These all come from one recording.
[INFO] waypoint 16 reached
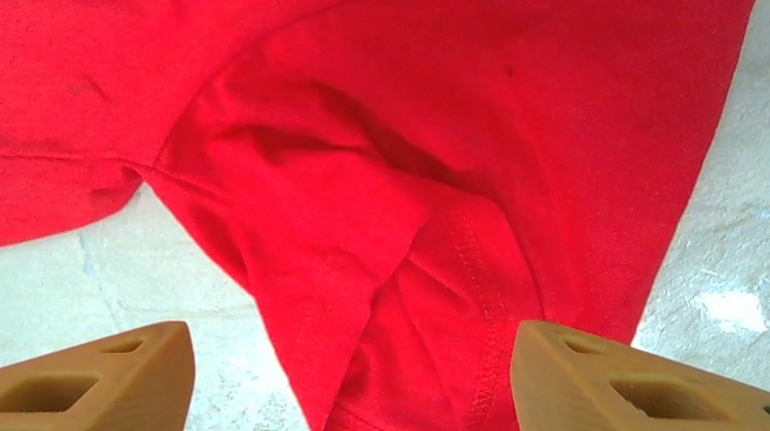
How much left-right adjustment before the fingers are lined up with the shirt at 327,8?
9 mm to the left

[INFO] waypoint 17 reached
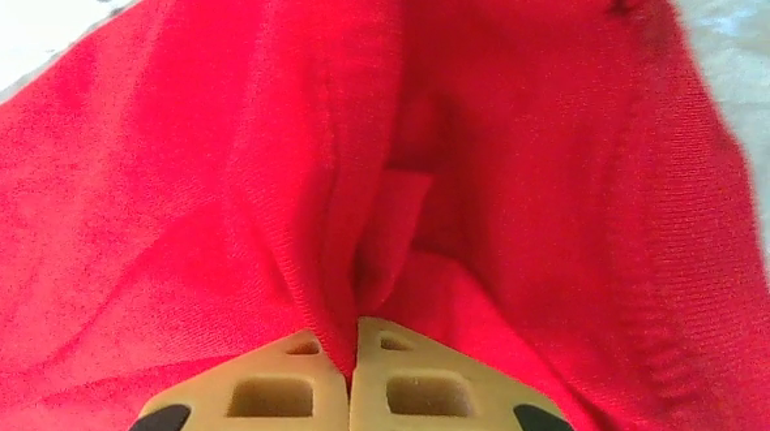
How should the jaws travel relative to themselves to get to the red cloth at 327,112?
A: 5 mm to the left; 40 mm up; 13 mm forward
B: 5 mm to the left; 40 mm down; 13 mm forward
A

